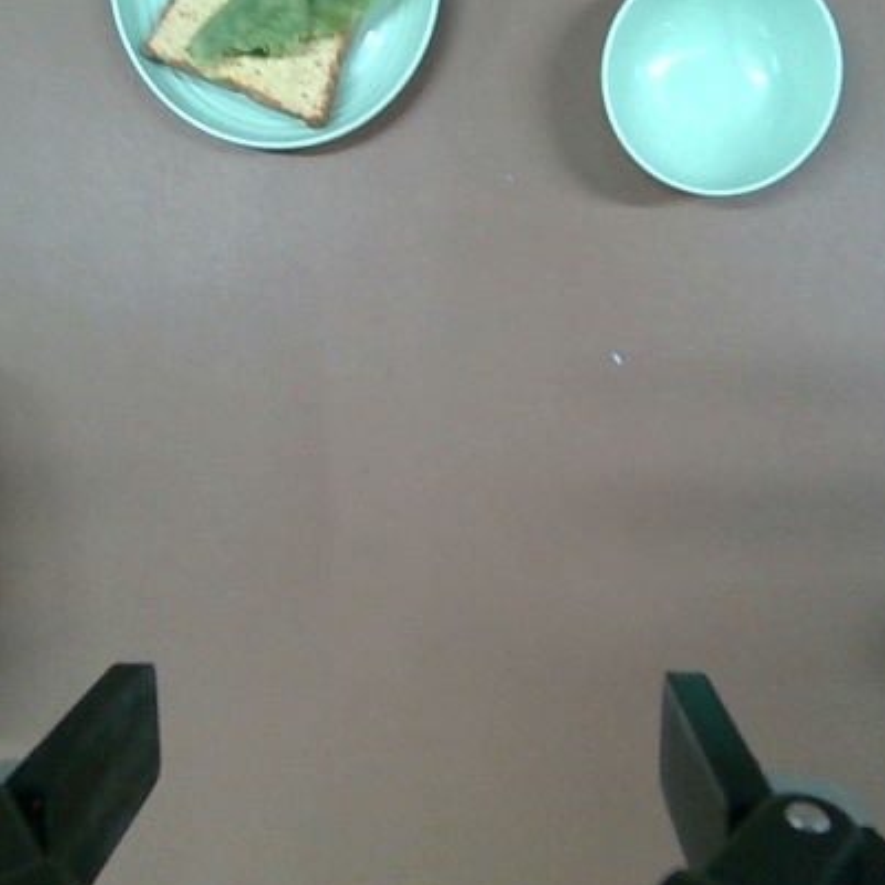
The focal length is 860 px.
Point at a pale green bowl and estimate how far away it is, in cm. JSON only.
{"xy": [720, 65], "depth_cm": 52.2}
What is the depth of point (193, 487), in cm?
57.8
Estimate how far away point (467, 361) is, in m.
0.561
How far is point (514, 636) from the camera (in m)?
0.587
